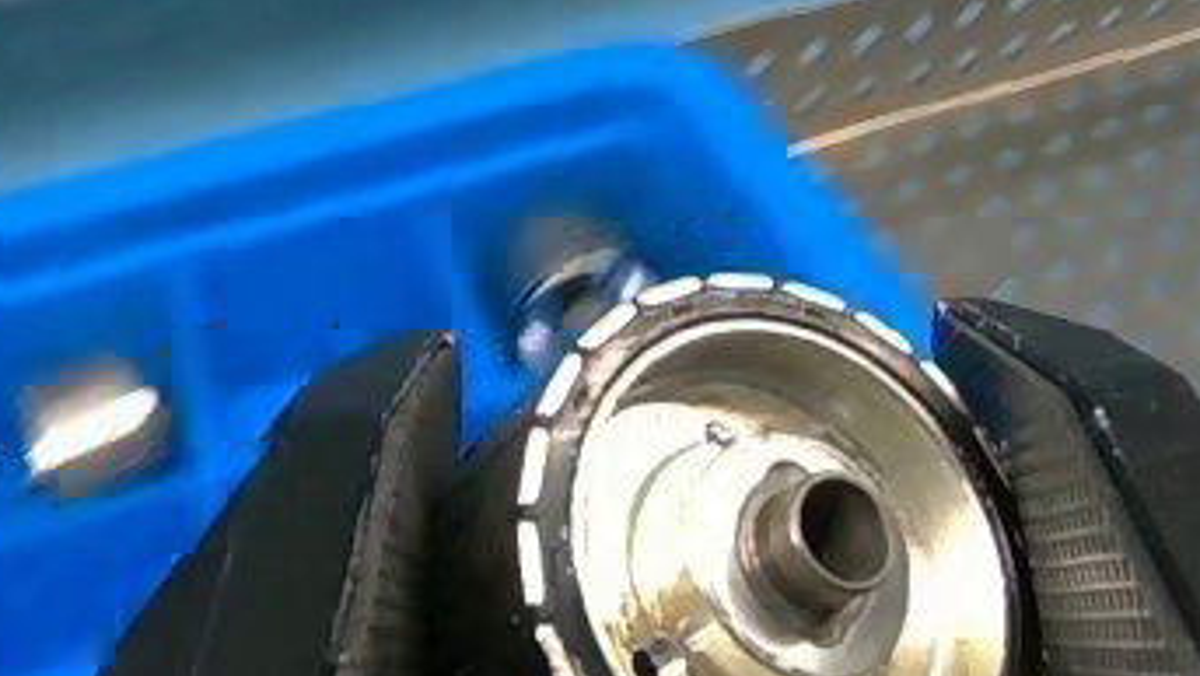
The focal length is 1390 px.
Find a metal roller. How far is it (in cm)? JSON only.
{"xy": [746, 670], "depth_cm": 8.0}
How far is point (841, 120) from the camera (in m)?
0.368
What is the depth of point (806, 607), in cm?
8.1
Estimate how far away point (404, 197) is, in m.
0.270
